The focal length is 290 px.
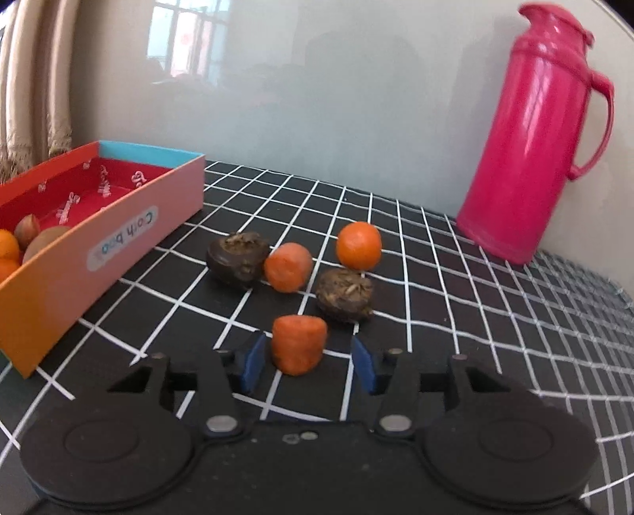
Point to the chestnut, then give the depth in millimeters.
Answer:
(346, 295), 188 millimeters

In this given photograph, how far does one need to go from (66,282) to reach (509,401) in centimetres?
21.0

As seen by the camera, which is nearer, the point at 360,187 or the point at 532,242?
the point at 532,242

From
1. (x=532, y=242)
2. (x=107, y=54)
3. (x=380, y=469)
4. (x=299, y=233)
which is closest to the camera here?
(x=380, y=469)

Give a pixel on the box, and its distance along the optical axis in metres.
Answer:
(119, 234), 0.173 metres

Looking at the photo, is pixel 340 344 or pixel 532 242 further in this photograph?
pixel 532 242

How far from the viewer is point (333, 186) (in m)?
0.416

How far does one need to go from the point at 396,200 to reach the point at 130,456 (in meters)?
0.440

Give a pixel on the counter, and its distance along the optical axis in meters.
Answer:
(456, 317), 0.226 meters

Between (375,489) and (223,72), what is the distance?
1.713ft

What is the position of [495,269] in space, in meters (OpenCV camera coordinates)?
(0.228, 0.001, 0.311)

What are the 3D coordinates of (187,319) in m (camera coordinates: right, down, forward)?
(-0.079, 0.032, 0.177)

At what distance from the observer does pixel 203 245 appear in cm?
24.3

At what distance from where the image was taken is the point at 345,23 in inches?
12.54

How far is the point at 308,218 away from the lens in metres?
0.319

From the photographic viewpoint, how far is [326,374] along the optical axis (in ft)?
0.538

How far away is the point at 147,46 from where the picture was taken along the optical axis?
1.196 feet

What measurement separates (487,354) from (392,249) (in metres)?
0.145

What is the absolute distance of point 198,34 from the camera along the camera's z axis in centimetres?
35.1

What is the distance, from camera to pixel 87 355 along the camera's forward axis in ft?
0.435
